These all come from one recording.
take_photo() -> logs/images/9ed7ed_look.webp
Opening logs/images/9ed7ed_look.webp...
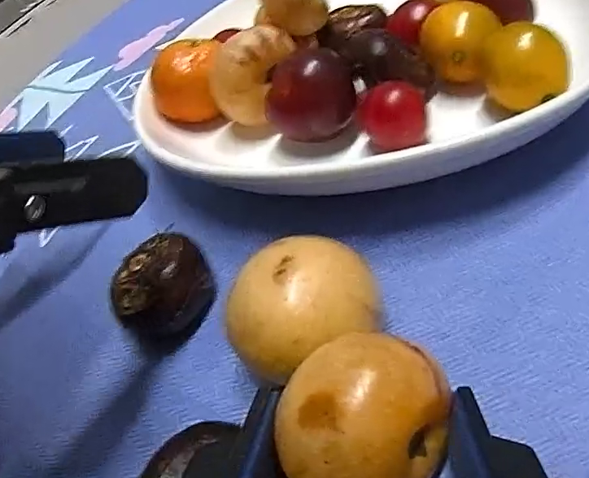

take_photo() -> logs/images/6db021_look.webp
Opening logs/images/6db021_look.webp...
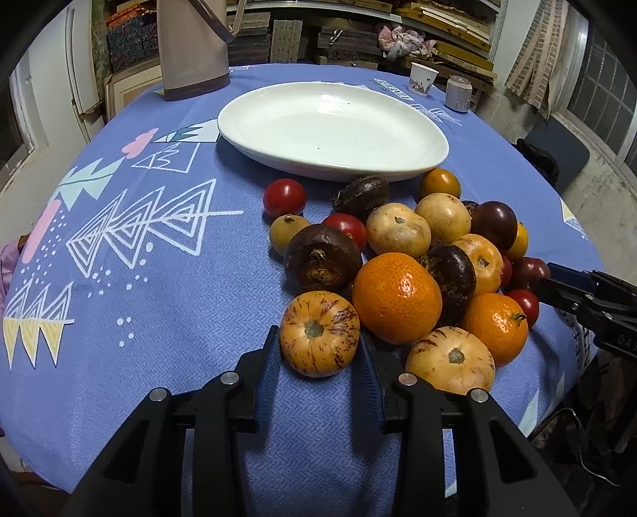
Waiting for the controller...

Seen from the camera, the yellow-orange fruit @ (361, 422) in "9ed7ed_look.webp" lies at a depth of 9.3 cm.
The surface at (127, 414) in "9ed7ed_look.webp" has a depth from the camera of 16.3 cm.
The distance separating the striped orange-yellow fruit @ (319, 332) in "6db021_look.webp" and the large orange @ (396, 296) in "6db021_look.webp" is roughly 3.7 cm.
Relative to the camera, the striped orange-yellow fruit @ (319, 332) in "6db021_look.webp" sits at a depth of 10.3 cm.
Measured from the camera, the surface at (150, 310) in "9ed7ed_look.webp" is 16.8 cm away.
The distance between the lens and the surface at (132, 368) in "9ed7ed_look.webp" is 17.7 cm.
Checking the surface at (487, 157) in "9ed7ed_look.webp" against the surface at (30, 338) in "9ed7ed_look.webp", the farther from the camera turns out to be the surface at (30, 338) in "9ed7ed_look.webp".
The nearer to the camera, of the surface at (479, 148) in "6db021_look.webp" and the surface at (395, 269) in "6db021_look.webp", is the surface at (395, 269) in "6db021_look.webp".
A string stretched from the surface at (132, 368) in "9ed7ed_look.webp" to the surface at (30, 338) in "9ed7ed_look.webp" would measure 7.2 cm.
